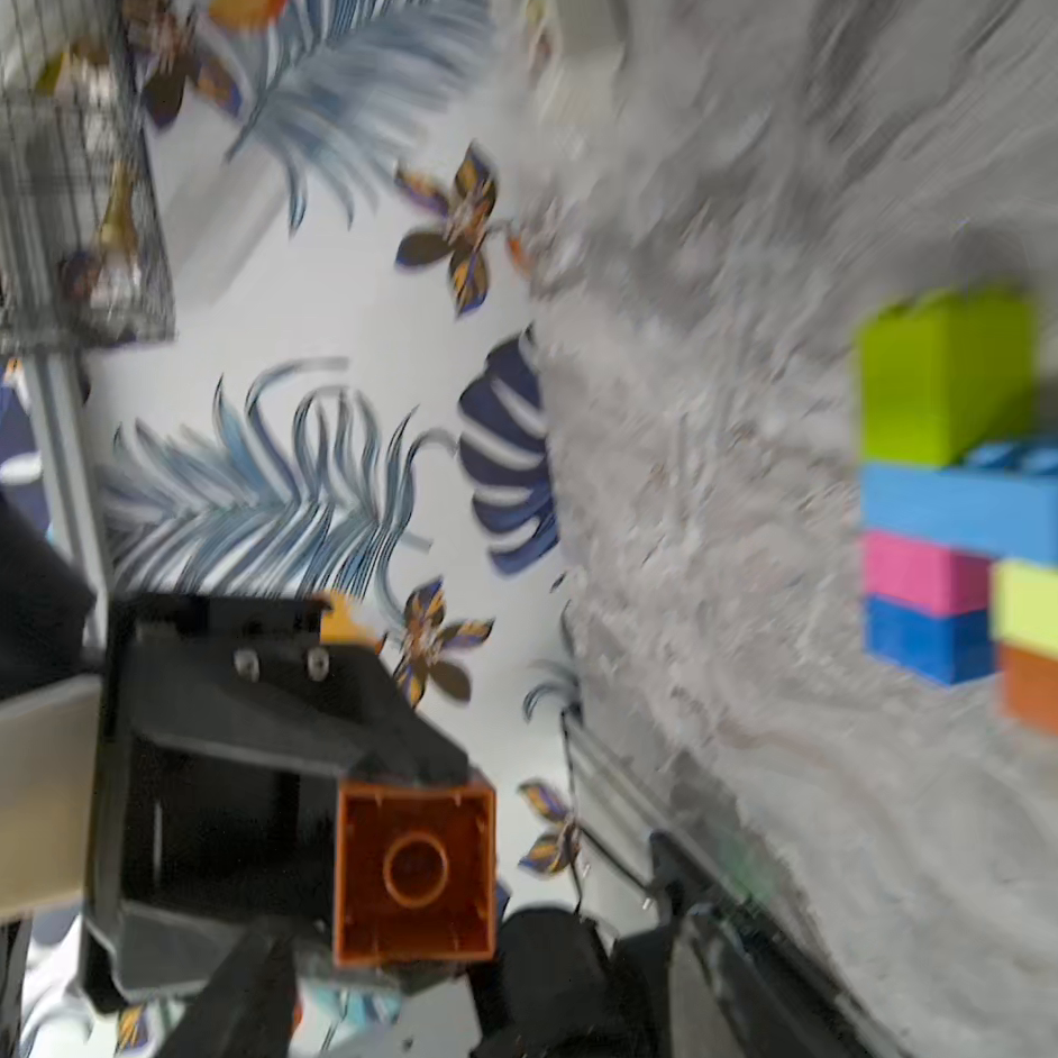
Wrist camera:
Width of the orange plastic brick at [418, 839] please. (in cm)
3.0 centimeters
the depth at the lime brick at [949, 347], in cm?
20.1 centimeters
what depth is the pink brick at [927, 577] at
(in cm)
21.8 centimeters
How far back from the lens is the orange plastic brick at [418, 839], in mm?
146 millimeters
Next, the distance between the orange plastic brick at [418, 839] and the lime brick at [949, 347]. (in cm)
17.9 centimeters
